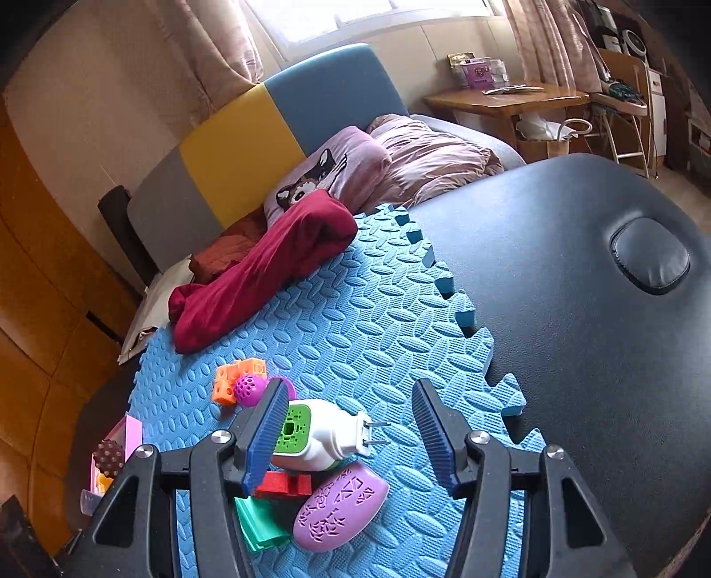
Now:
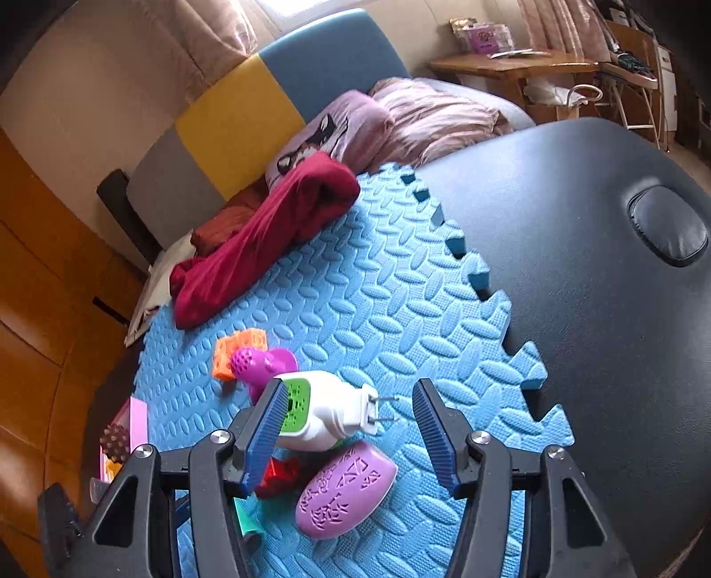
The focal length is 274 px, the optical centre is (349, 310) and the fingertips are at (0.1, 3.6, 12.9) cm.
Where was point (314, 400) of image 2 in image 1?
[314, 424]
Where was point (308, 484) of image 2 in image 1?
[306, 501]
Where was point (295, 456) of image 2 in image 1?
[294, 476]
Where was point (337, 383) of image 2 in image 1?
[335, 410]
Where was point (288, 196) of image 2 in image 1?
[290, 232]
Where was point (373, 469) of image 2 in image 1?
[367, 487]
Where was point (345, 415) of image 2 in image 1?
[342, 437]
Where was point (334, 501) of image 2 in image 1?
[332, 515]
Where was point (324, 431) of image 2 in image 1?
[322, 451]
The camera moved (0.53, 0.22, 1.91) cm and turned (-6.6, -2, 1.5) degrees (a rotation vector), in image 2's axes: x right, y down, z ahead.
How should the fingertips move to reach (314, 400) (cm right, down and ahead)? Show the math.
Same point in image 1: (314, 424)
Lens distortion: small
With the camera's turn undone = (314, 424) rotated by (6.6, 2, -1.5) degrees = (327, 389)
Disparity in x = 327 - 314 = 13 px
Pixels from centre = 327 - 349 = -22 px
Depth = (focal length * move right - pixels from centre * move ahead) / disparity = (274 * 0.53 - (-22) * 1.91) / 13 = (145.22 - (-42.02)) / 13 = 187.24 / 13 = 14.4 cm
Right of the camera: about -1.9 cm
Down from the camera: about 4.9 cm
From the fingertips = (right, down, depth) - fingertips = (-1.9, 4.9, 14.4) - (0.1, 3.6, 12.9) = (-2.0, 1.3, 1.5) cm
Between the fingers? maybe
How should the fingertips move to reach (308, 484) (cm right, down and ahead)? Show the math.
Same point in image 1: (306, 501)
Lens distortion: too large to triangulate
Depth by eye: about 14.3 cm
Right of the camera: about -2.6 cm
Down from the camera: about 10.8 cm
From the fingertips = (right, down, depth) - fingertips = (-2.6, 10.8, 14.3) - (0.1, 3.6, 12.9) = (-2.7, 7.2, 1.4) cm
Between the fingers? no
